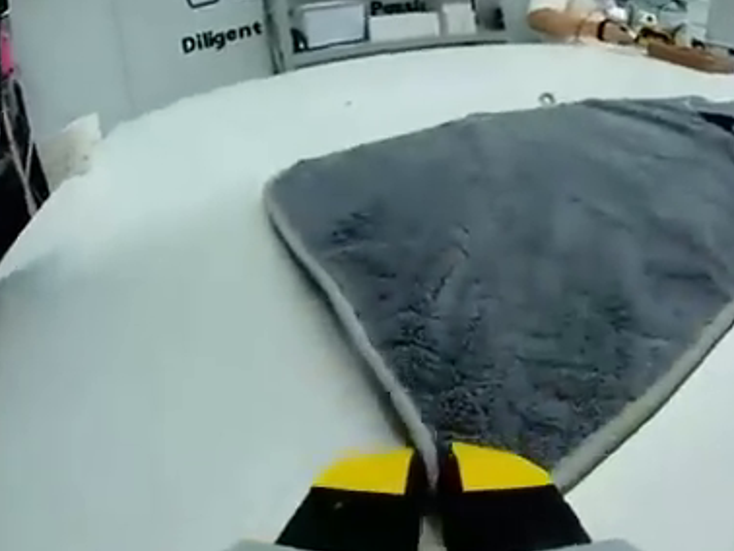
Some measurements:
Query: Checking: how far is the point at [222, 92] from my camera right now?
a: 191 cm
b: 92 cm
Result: b: 92 cm
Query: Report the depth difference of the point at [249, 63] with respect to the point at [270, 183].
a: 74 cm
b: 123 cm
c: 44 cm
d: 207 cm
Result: d: 207 cm
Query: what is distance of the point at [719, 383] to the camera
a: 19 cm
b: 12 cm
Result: b: 12 cm
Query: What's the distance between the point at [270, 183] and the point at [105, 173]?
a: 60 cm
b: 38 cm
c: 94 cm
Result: b: 38 cm
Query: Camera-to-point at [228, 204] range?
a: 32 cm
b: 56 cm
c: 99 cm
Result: a: 32 cm
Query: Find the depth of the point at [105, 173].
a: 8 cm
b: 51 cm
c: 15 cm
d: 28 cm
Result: b: 51 cm
